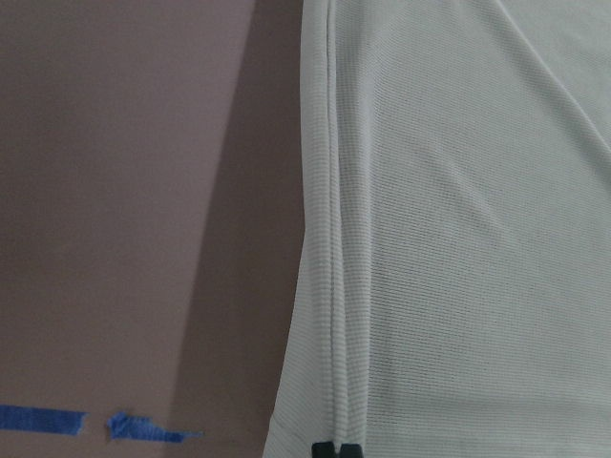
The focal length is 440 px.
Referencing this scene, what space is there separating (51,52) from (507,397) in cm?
31.9

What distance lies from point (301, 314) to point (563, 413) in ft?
0.705

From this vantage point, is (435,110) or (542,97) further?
(542,97)

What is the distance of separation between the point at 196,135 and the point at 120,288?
0.288ft

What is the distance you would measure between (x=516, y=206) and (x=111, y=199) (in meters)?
0.245

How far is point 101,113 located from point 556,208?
290 millimetres

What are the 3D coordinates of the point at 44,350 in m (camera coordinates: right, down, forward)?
(-0.118, 0.054, 0.200)

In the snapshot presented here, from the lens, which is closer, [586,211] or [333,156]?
[333,156]

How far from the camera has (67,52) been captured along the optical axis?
22.2 centimetres

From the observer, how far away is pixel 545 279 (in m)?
0.293

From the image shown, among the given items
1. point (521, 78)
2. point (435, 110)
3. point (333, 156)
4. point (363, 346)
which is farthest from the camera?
point (521, 78)

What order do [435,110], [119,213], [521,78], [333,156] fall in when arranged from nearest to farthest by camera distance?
[333,156] < [119,213] < [435,110] < [521,78]

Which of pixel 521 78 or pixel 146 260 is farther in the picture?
pixel 521 78

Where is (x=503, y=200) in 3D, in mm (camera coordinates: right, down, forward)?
(129, -20, 289)

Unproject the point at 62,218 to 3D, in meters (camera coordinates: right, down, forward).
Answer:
(-0.115, -0.006, 0.210)

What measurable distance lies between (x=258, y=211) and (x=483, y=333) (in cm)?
15.8

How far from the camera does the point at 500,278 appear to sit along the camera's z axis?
28.2cm

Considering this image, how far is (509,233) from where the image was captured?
0.941ft

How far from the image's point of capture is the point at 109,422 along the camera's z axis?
0.668ft

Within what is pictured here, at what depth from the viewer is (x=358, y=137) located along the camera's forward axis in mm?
236

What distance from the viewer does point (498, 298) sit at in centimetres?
28.0

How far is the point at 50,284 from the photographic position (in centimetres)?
20.4

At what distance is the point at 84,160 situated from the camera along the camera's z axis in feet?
0.712
